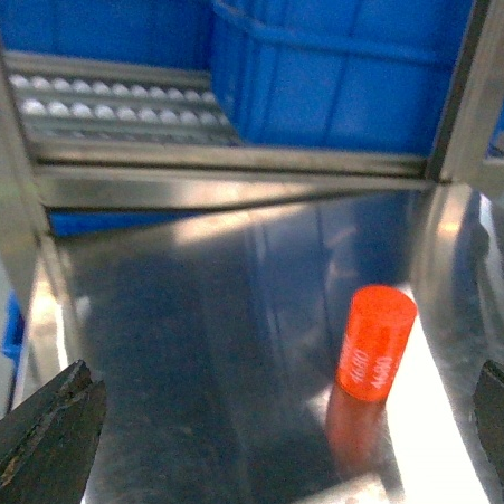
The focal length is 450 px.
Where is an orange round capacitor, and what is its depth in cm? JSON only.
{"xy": [383, 313], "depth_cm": 31.8}
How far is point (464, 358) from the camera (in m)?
0.400
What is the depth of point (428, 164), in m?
0.700
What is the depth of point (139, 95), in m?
0.872
